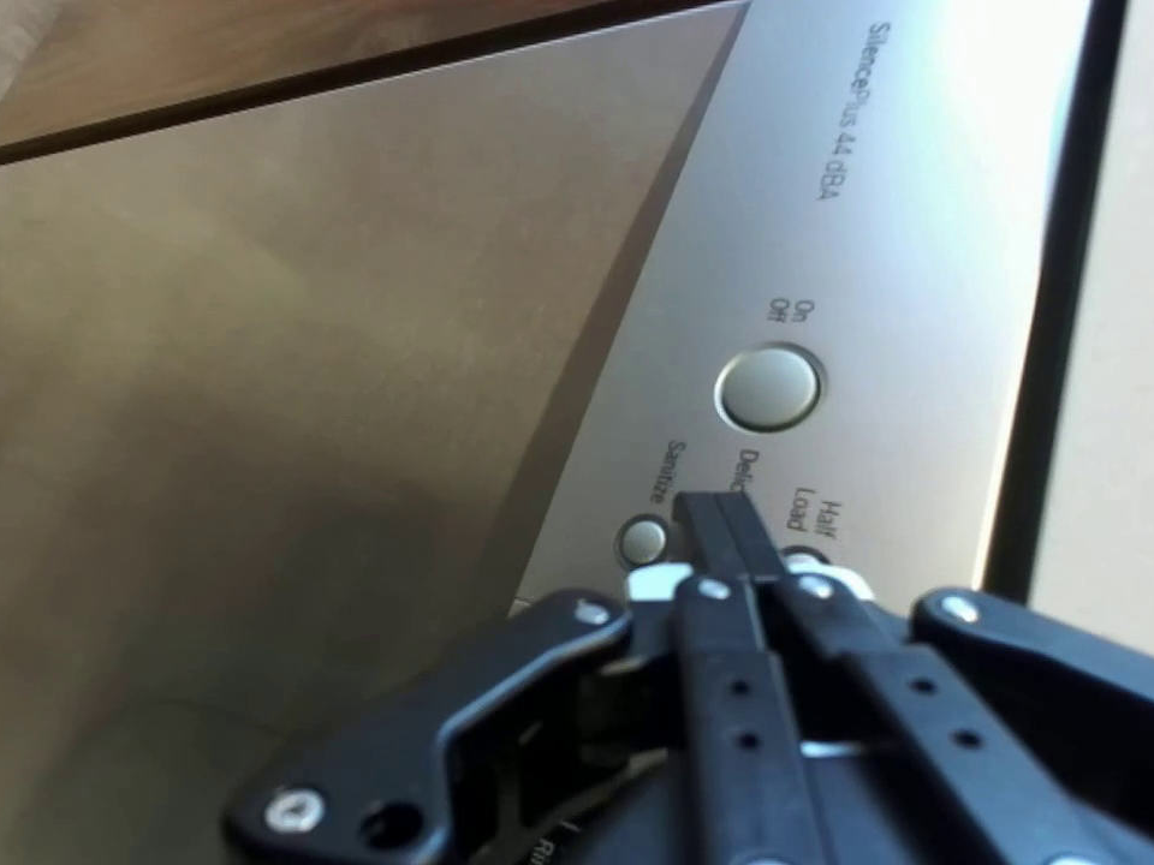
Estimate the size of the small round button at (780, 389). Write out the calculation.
Real size ≈ 2.3 cm
Edge pixels: (719, 389), (819, 389)
Size in pixels = 819 - 719 = 100 px
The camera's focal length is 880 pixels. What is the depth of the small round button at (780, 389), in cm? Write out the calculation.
Depth = focal length * real size / size in pixels = 880 * 2.3 / 100 = 20.2 cm
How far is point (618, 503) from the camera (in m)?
0.21
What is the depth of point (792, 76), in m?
0.24
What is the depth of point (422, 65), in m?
0.35
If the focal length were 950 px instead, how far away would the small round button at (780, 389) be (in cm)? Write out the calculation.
Depth = focal length * real size / size in pixels = 950 * 2.3 / 100 = 21.9 cm
